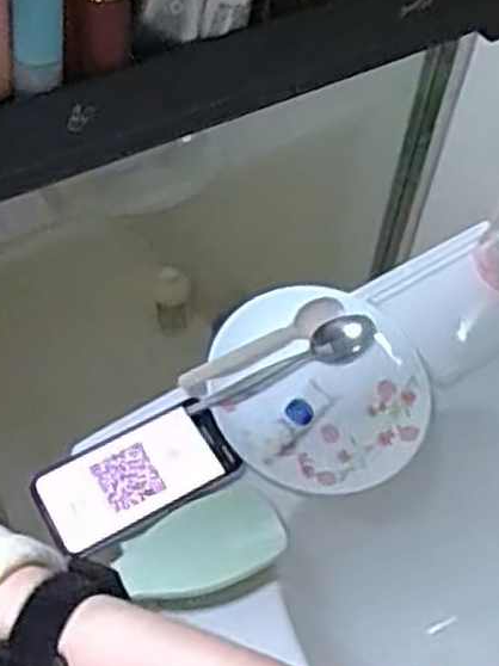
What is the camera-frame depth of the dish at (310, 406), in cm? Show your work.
Edges: (212, 411), (433, 410)
True size across the view ≈ 18.4 cm
Size in the image = √((433 − 212)² + (411 − 410)²) = 221 px
Focal length ≈ 890 px
Depth = focal length × true size / size in the image = 890 × 18.4 / 221 = 74.1 cm
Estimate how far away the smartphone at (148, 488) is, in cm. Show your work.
Edges: (46, 526), (219, 430)
True size across the view ≈ 15.4 cm
Size in the image = √((219 − 46)² + (526 − 430)²) = 198 px
Depth = focal length × true size / size in the image = 890 × 15.4 / 198 = 69.2 cm
